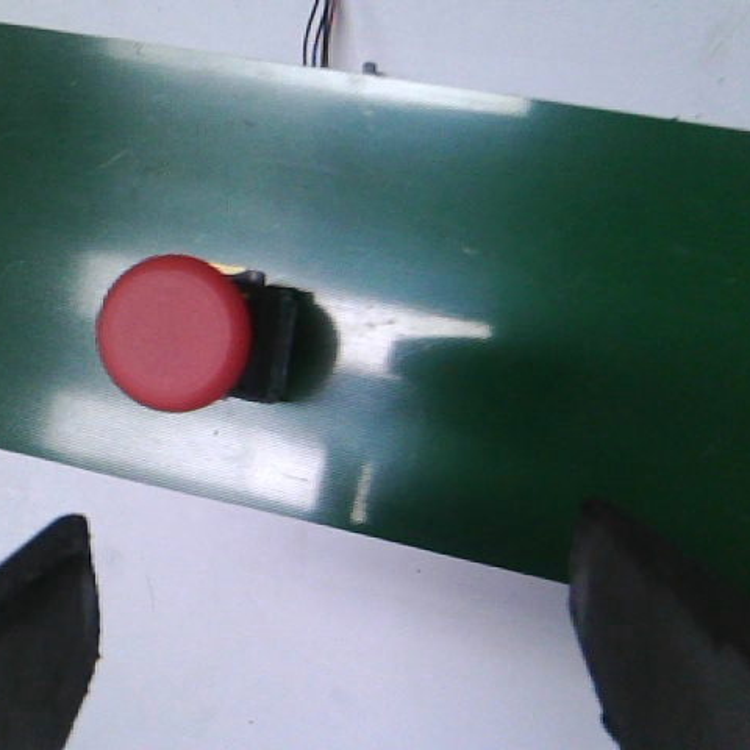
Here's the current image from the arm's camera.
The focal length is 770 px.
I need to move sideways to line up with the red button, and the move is 1.6 in to the left.
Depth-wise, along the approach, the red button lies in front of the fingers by 3.0 in.
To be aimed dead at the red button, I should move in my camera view up.
